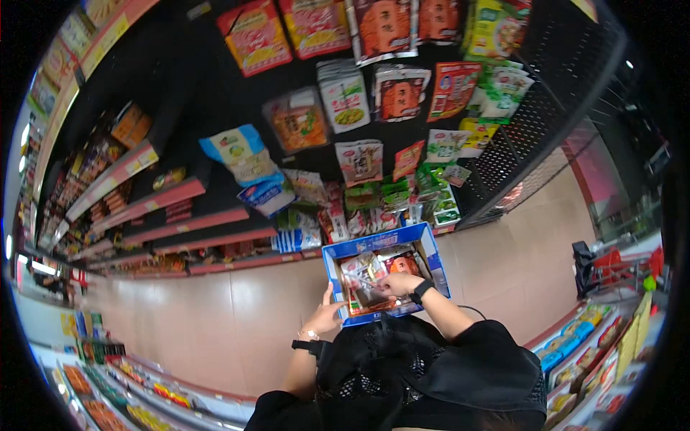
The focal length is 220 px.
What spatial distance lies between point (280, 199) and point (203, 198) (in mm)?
287

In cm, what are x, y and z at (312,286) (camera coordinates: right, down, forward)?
(-16.2, 40.0, 120.7)

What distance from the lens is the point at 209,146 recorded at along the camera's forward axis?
1.439 ft

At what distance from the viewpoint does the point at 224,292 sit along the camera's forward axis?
1.322 m

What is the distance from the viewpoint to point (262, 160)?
20.11 inches

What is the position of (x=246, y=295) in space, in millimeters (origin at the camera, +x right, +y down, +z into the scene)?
(-613, 517, 1272)

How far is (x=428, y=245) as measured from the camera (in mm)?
602

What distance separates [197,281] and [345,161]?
4.690 ft

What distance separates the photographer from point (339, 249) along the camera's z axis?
0.650m

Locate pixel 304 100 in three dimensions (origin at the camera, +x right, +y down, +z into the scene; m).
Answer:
(-0.082, -0.262, 0.449)

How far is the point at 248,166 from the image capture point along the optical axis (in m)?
0.505

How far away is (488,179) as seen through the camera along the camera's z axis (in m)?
0.824

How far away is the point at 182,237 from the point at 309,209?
748 mm

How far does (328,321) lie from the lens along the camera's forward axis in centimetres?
47.4

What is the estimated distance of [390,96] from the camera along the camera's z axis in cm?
48.1

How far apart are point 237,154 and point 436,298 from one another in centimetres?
54.7

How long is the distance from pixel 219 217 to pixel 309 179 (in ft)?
1.093

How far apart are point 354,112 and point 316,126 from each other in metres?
0.104
